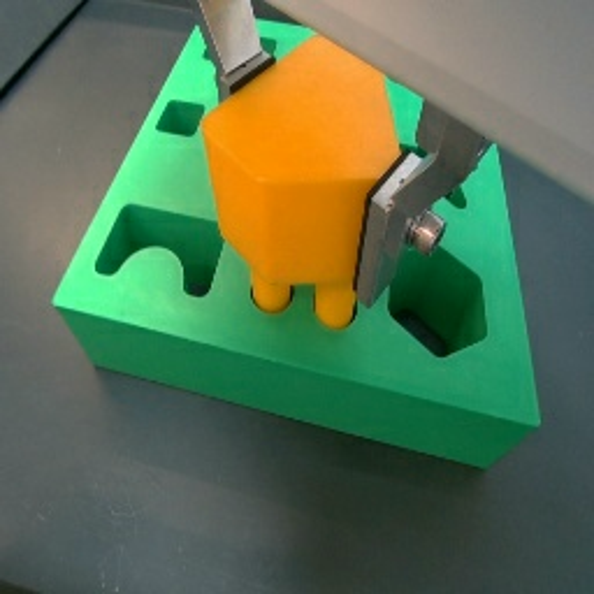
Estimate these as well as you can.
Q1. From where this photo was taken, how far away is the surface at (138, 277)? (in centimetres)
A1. 18.2 cm

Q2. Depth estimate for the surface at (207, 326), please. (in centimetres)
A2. 17.1 cm

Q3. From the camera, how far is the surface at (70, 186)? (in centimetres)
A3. 27.8 cm

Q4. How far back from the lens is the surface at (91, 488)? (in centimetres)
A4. 18.4 cm

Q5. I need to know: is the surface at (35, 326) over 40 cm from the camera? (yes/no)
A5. no

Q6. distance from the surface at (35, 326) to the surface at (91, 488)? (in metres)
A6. 0.092 m

